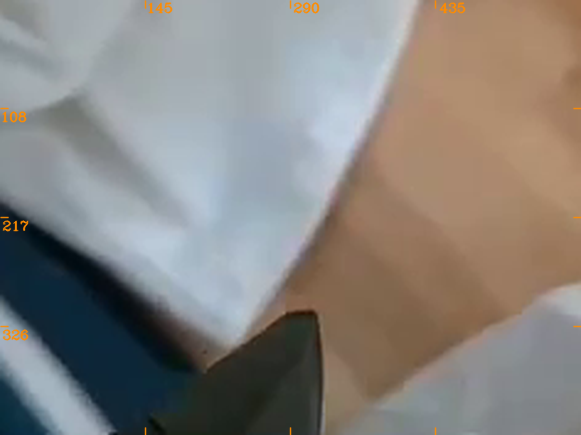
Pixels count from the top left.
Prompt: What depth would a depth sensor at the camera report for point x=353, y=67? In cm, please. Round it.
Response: 27

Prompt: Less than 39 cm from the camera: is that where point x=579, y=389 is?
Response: Yes

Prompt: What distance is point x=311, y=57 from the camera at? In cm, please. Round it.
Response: 27

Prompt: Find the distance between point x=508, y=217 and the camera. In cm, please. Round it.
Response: 25

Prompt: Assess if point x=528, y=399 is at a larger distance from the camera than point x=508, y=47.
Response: No

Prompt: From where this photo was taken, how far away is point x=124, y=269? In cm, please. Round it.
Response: 28

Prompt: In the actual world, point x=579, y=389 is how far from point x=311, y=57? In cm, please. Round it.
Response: 14

